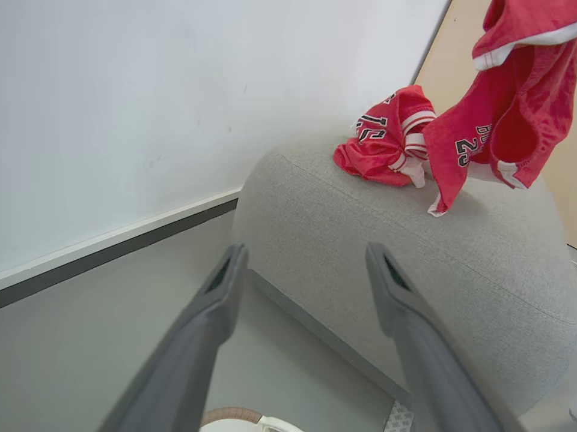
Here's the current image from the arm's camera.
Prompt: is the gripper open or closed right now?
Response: it's open

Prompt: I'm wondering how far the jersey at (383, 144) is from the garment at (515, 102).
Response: 16 cm

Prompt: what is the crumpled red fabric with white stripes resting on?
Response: the grey padded seat

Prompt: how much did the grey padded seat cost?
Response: can't tell from the photo

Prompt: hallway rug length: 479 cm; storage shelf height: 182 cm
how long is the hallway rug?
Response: the hallway rug is 479 cm long.

